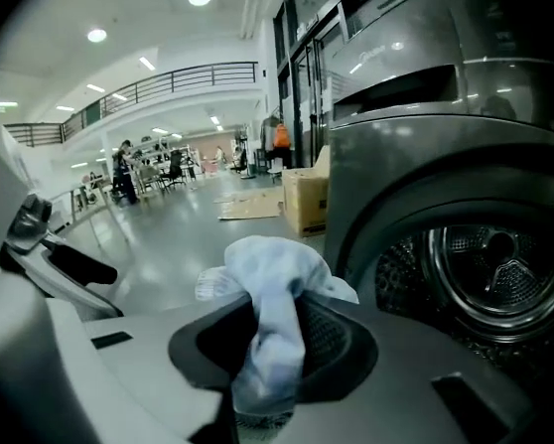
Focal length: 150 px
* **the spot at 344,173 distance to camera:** 213 mm
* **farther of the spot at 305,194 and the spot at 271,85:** The spot at 271,85
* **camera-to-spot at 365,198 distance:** 176 mm
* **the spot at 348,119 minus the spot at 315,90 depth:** -1559 mm
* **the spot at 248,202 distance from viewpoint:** 2030 mm
